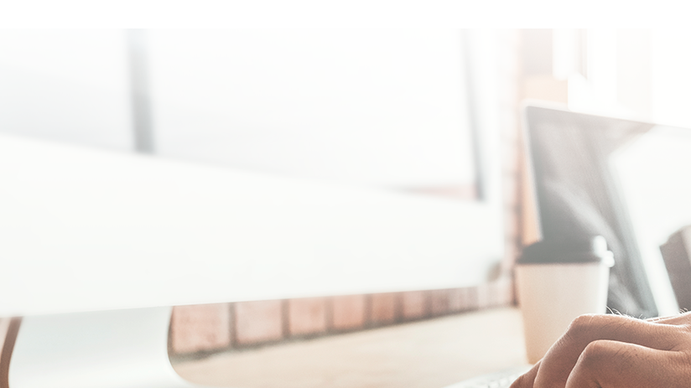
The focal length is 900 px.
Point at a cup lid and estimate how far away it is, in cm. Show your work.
Position in the image: (567, 251)
Edge pixels: (520, 253), (612, 253)
Size in pixels = 612 - 520 = 92 px
Physical size: about 8.3 cm
Depth = focal length * physical size / size in pixels = 900 * 8.3 / 92 = 81.2 cm
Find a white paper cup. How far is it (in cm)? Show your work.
Position in the image: (560, 296)
Edge pixels: (527, 328), (607, 251)
Size in pixels = sqrt((607 - 527)^2 + (328 - 251)^2) = 111 px
Physical size: about 9.9 cm
Depth = focal length * physical size / size in pixels = 900 * 9.9 / 111 = 80.3 cm
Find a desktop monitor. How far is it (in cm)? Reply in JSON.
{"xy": [108, 198], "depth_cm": 46.4}
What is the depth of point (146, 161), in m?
0.485
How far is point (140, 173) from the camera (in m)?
0.481
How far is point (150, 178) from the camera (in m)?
0.487
